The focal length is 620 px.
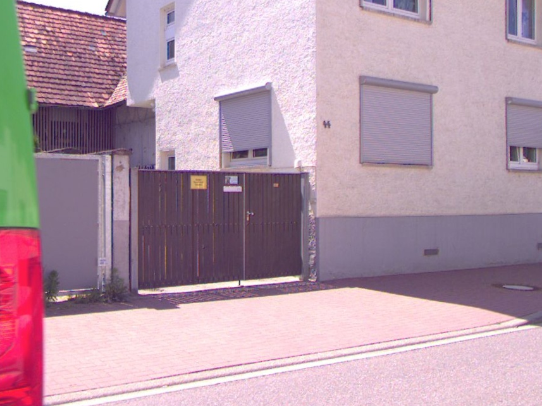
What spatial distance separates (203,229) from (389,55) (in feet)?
16.7

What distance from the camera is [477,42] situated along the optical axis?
46.3 ft

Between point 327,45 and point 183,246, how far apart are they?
4402 mm

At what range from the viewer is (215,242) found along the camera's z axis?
9.84 m

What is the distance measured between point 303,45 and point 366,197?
2910 mm

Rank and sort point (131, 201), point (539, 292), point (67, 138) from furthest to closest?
1. point (539, 292)
2. point (131, 201)
3. point (67, 138)

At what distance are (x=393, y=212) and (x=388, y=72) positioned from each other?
8.31 feet

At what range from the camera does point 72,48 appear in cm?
201

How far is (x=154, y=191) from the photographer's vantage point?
2106 mm

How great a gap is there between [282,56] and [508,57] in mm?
5953

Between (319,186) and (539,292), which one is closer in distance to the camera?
(539,292)

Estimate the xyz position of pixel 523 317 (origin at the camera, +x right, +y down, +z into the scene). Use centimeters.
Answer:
(316, 140, 878)

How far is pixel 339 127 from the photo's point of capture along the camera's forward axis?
37.5 ft

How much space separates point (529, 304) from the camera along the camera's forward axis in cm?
926

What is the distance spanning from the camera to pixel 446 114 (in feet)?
44.1

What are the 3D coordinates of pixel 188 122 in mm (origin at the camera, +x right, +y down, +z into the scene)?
(-1849, -1724, 13782)

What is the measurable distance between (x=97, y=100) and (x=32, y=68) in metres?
0.24

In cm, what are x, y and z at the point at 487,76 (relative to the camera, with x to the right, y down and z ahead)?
(450, -262, 1433)

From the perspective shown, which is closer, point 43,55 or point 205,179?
point 43,55

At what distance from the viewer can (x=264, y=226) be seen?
34.6ft

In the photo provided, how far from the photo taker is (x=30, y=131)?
1895 millimetres

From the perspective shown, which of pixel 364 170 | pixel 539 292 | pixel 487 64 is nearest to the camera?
pixel 539 292
